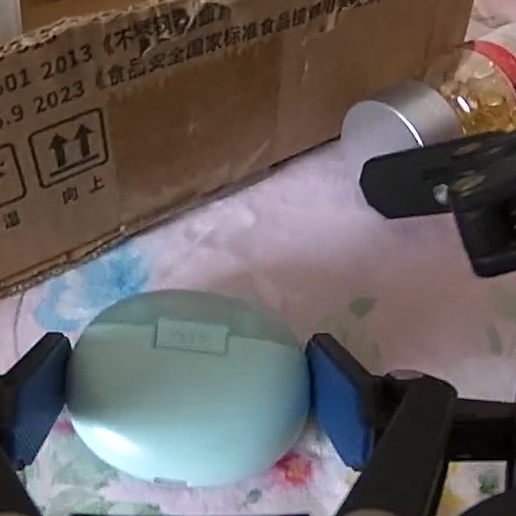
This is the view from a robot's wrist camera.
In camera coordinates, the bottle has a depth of 17.5cm.
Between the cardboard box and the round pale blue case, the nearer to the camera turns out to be the round pale blue case.
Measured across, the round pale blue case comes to 5.5cm.
